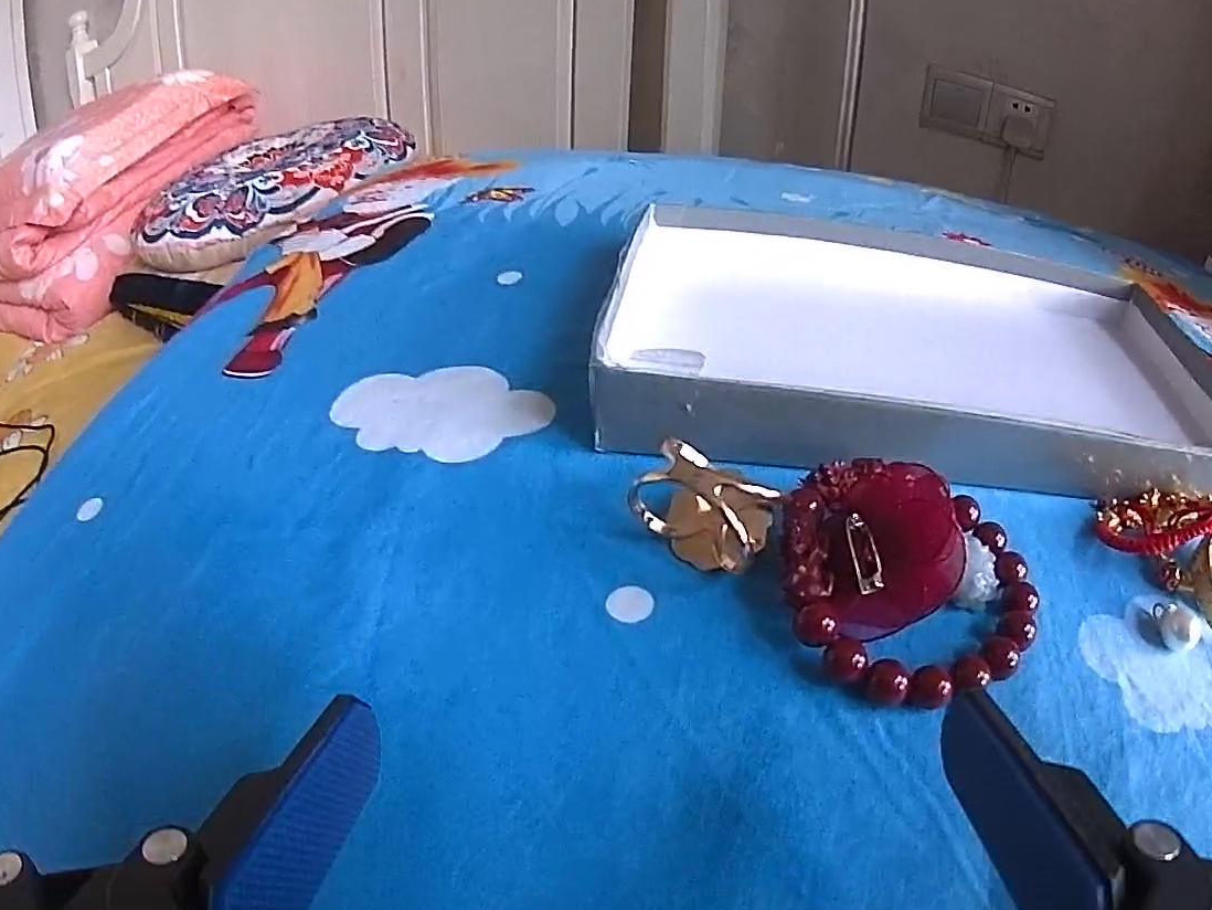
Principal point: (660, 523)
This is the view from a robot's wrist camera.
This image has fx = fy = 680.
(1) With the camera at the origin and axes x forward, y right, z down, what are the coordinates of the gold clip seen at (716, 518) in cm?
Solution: (18.6, 1.5, 0.2)
